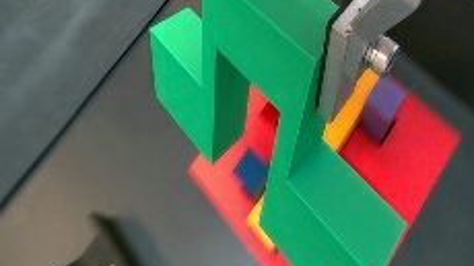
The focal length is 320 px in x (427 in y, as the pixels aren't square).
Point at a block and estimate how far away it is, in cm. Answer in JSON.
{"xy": [380, 112], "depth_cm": 33.3}
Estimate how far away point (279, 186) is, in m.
0.159
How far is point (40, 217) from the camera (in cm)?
47.9
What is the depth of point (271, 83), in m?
0.136
